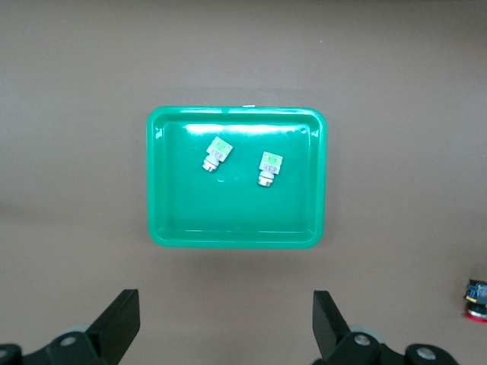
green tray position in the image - <237, 216>
